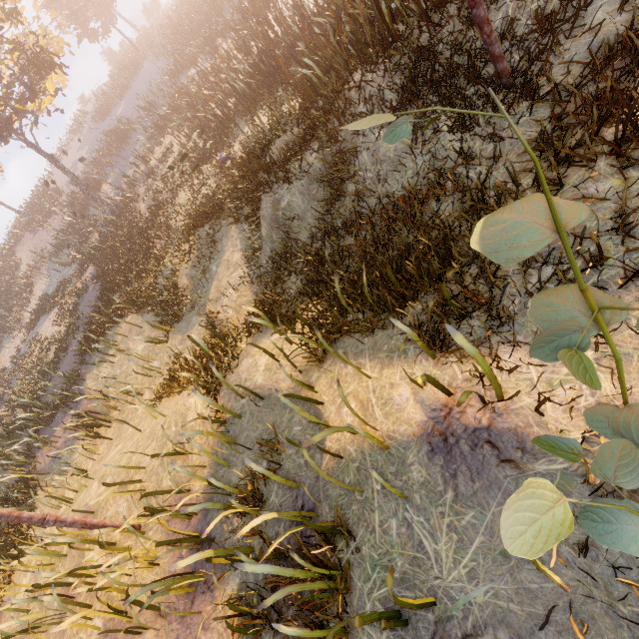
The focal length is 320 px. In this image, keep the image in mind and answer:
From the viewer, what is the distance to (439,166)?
17.8 ft

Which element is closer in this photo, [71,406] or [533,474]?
[533,474]

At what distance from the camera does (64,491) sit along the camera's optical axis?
1037 cm

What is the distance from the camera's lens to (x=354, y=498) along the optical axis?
11.6ft

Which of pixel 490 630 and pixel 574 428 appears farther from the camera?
pixel 574 428

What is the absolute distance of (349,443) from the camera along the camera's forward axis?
13.1 ft

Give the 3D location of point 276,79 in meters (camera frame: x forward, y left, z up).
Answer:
(12.93, 1.76, 9.72)

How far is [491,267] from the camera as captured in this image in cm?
380

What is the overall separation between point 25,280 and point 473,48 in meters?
39.0

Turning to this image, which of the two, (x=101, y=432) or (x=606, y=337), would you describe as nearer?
(x=606, y=337)

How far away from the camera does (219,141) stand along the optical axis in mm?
14359

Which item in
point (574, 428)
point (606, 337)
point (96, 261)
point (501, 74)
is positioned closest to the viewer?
point (606, 337)

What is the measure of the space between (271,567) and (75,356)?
48.3 feet

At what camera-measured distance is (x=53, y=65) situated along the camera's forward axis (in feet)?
51.5

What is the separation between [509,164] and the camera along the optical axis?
4594mm

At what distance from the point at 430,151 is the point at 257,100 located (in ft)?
36.4

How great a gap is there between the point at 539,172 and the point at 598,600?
2.64 meters

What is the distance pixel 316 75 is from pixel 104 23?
52.0 m

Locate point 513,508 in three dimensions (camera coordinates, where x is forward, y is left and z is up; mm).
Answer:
(1138, -692, -674)

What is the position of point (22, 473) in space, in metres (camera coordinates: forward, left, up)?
(11.68, 10.86, -5.64)

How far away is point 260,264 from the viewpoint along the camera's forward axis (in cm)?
907

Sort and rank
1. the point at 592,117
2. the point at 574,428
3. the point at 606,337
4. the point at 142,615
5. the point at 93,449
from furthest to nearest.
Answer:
the point at 93,449, the point at 142,615, the point at 592,117, the point at 574,428, the point at 606,337

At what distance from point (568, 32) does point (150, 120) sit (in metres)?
29.9
